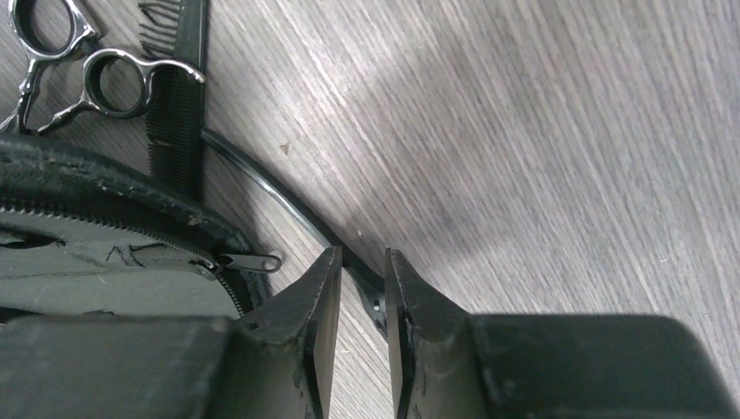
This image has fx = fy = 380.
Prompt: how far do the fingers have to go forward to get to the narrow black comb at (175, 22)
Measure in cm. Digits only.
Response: 5.1

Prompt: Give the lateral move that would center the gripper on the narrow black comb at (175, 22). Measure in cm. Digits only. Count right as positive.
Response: -6.6

